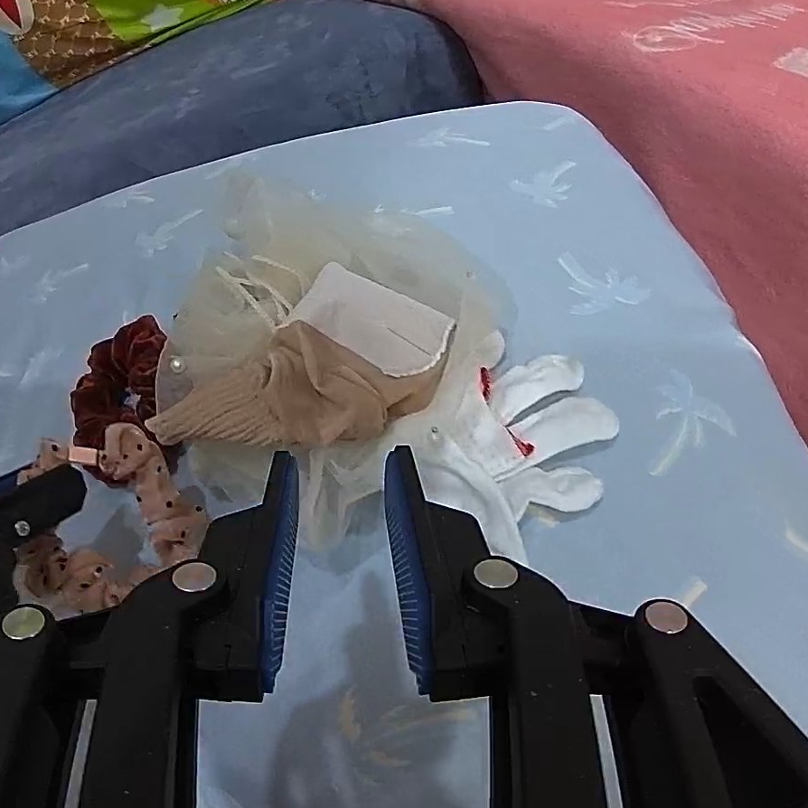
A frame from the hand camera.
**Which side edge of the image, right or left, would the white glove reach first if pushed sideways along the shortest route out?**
right

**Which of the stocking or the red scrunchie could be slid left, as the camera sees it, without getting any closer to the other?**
the red scrunchie

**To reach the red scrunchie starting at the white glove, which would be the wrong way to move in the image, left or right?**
right

